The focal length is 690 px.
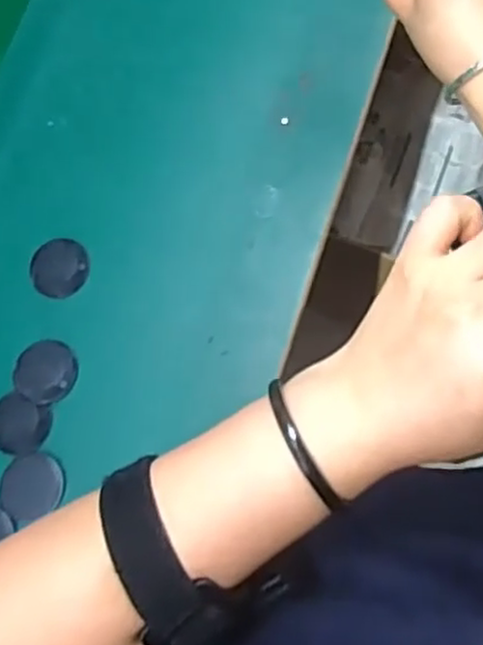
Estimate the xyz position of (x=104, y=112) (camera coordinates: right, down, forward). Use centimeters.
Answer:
(-12.7, -19.9, 64.0)

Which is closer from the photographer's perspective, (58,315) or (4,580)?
(4,580)

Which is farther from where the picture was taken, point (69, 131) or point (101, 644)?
point (69, 131)

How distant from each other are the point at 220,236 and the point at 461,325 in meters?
0.384

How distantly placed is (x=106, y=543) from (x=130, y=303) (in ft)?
1.133

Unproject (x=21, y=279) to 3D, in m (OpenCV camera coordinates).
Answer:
(-0.186, -0.044, 0.632)

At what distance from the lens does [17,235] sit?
0.635 m

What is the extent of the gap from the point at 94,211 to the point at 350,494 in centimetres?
42.3

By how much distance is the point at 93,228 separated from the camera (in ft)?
2.081

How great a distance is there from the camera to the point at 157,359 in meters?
0.616

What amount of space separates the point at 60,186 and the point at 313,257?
0.784 feet

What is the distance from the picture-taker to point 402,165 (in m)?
1.043

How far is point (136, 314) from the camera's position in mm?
621

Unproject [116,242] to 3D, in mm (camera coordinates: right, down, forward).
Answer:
(-109, -76, 630)

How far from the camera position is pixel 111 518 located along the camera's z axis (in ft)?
0.983

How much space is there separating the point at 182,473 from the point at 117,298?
0.339 metres

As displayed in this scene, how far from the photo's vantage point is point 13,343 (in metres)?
0.626

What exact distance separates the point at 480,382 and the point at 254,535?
0.110 meters

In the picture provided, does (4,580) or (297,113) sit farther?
(297,113)

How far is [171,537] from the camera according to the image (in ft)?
0.961

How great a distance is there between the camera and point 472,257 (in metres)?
0.260
